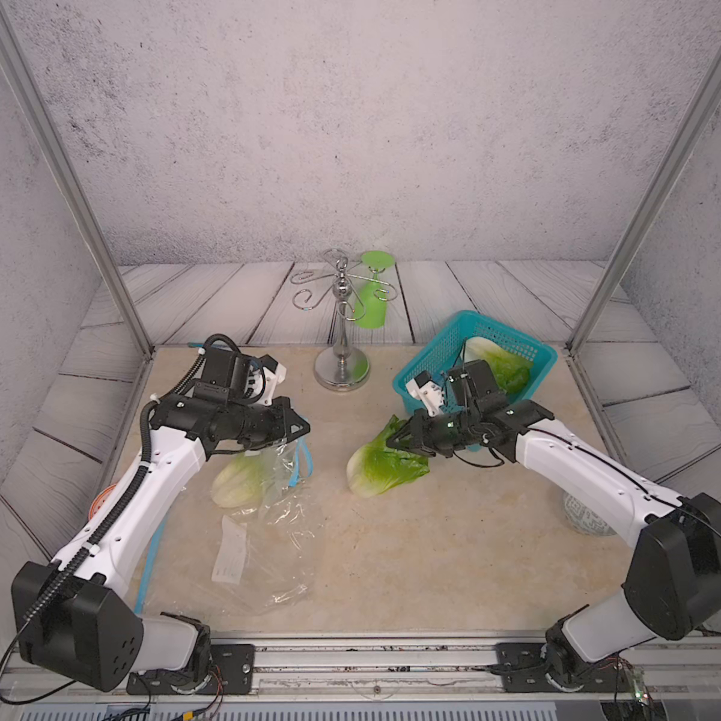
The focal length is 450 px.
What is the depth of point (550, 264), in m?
1.088
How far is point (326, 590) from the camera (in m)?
0.835
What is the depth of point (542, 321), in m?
1.219
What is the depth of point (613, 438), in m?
1.098
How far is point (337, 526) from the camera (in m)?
0.908
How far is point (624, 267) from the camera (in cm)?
105.2
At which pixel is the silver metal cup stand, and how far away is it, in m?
(346, 294), 0.976 m
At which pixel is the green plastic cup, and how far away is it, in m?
(371, 303), 1.083 m
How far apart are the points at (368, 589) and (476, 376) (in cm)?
44.7
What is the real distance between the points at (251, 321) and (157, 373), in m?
0.284
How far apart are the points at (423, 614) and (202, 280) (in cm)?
87.6
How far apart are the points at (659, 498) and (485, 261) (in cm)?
73.6
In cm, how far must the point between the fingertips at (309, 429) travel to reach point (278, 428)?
10.4
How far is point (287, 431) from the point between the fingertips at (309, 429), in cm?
11.0
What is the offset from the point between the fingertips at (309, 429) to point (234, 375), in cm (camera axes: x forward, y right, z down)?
-15.1, -9.4, -9.1
